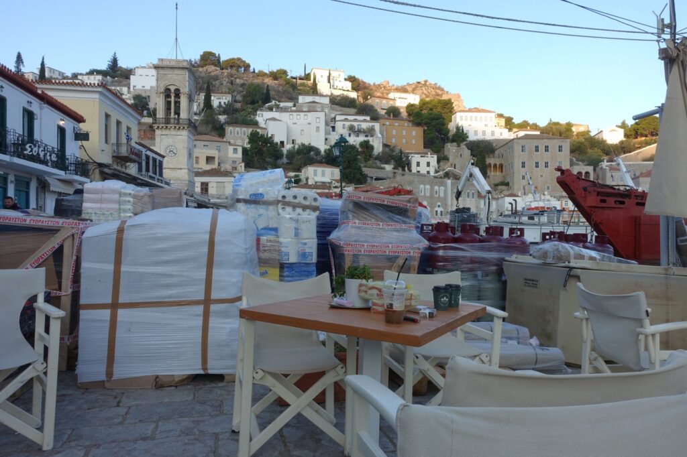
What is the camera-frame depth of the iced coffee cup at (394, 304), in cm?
225.6
